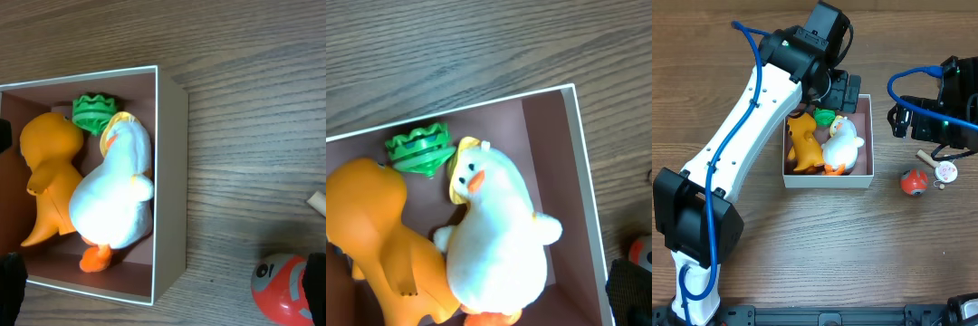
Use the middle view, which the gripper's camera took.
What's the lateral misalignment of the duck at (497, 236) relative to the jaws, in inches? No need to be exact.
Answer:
Right by 1 in
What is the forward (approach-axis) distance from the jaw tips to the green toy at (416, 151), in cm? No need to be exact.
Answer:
About 12 cm
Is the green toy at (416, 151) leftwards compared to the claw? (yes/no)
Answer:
Yes
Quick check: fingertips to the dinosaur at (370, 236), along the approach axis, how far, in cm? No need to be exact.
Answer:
About 9 cm
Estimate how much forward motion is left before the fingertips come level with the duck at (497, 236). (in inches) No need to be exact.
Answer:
About 4 in
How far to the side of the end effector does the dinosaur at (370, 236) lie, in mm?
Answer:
Left by 64 mm
